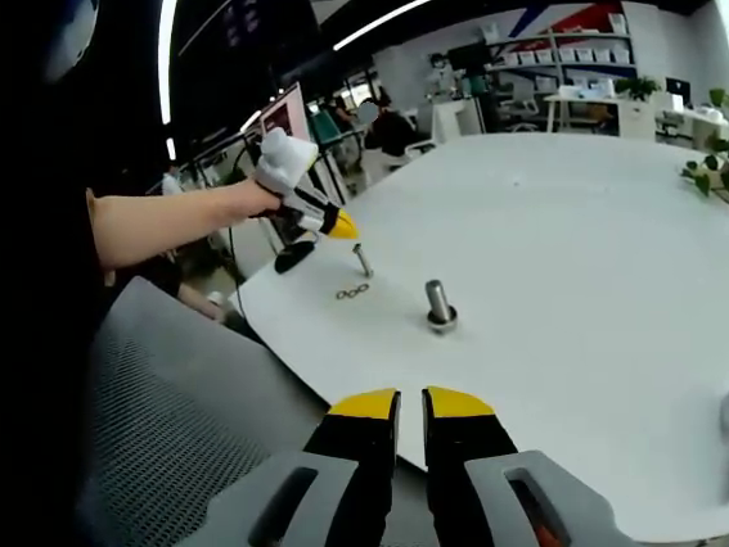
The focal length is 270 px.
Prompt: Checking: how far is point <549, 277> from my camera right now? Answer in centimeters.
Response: About 29.9 centimeters.

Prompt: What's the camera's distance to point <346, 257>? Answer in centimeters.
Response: About 56.2 centimeters from the camera.

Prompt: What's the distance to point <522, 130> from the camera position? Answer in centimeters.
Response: It's 356.5 centimeters away.

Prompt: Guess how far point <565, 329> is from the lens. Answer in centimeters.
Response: About 23.4 centimeters from the camera.

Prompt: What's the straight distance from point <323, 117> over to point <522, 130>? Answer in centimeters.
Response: Somewhere around 365.3 centimeters.

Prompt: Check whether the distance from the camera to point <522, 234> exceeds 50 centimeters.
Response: No.

